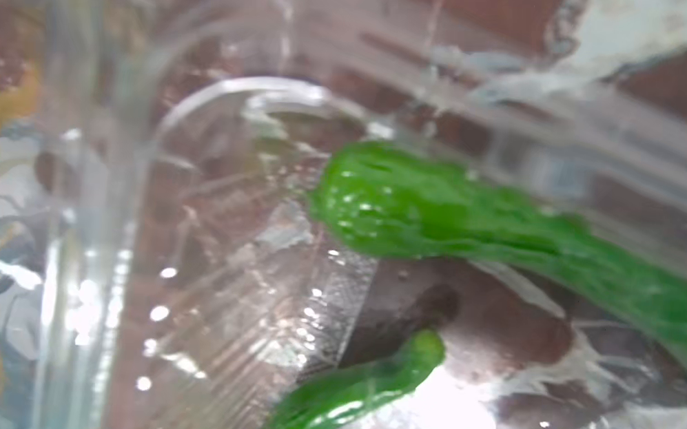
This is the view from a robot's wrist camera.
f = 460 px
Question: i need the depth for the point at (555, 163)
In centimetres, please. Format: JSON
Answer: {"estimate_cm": 9.0}

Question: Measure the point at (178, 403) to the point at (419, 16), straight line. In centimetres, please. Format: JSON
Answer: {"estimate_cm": 11.2}

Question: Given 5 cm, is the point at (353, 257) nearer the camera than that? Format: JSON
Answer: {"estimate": false}

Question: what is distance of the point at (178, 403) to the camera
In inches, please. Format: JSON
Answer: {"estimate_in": 5.1}

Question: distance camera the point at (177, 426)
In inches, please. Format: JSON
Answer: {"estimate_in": 5.2}

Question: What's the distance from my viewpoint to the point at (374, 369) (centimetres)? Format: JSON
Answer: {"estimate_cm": 10.8}

